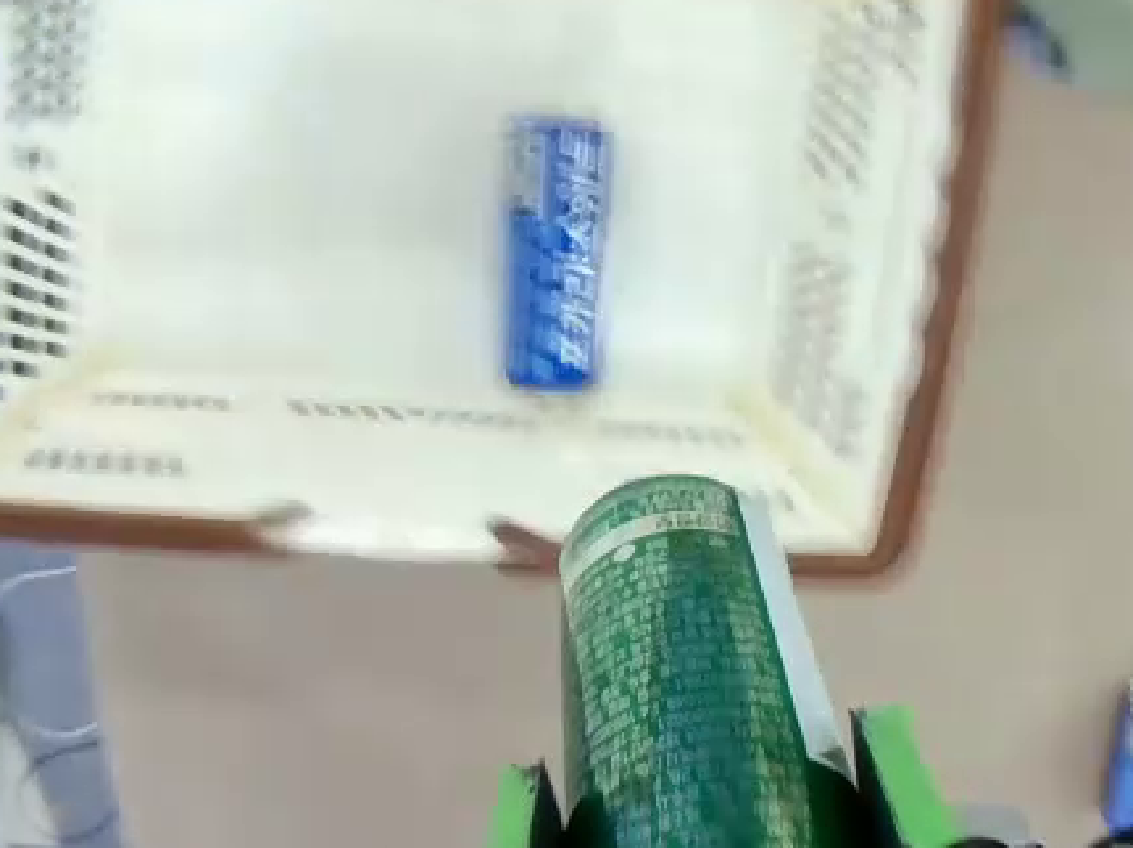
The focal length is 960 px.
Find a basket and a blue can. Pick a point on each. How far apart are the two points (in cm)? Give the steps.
Basket: at (220, 75), depth ≈ 41.8 cm
Blue can: at (557, 154), depth ≈ 41.9 cm
Difference in the image plane ≈ 18.5 cm
Depth difference = 41.9 - 41.8 = 0.1 cm
Total distance = sqrt(difference in the image plane^2 + depth difference^2) = sqrt(18.5^2 + 0.1^2) = 18.5 cm
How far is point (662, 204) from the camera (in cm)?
48.6
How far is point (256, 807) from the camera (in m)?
0.58
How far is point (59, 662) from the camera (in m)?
1.43
